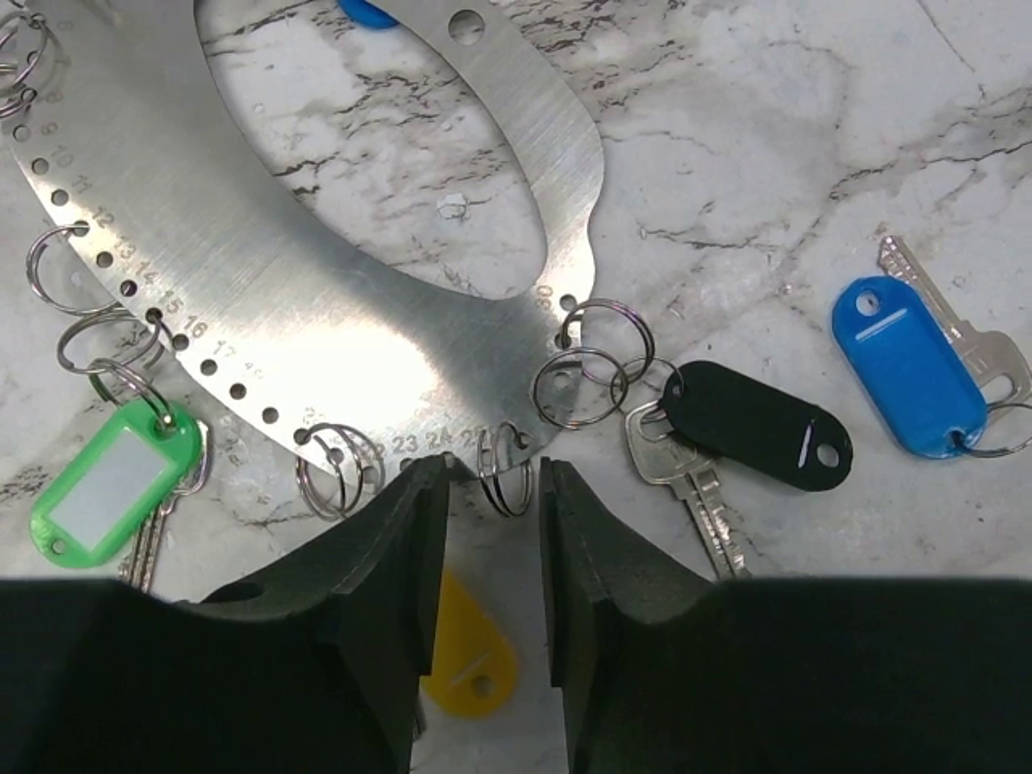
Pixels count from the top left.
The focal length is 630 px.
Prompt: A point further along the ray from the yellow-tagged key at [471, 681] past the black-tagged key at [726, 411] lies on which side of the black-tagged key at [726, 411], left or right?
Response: Right.

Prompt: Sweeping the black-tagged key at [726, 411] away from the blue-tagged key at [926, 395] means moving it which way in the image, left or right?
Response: Left.

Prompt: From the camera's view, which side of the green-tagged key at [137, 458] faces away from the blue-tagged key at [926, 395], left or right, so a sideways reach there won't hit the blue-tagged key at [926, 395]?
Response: Left.

